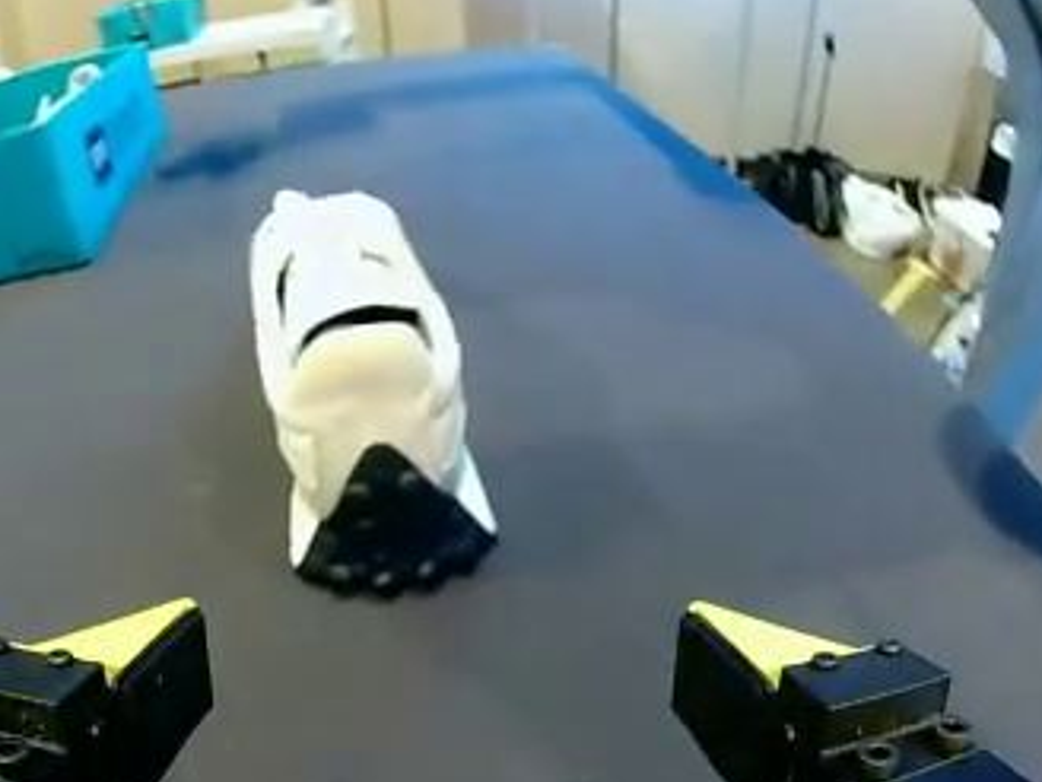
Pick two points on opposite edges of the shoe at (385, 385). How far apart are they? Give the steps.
Physical size ≈ 7.3 cm
Opposite edges: (271, 404), (459, 373)
Size in the image = √((459 - 271)² + (404 - 373)²) = 191 px
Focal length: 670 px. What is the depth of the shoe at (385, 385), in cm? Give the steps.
Distance = focal length × physical size / size in the image = 670 × 7.3 / 191 = 25.6 cm
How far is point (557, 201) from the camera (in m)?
0.597
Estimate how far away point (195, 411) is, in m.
0.385
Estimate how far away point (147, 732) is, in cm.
8.4
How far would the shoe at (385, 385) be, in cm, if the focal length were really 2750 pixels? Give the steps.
Distance = focal length × physical size / size in the image = 2750 × 7.3 / 191 = 105.1 cm
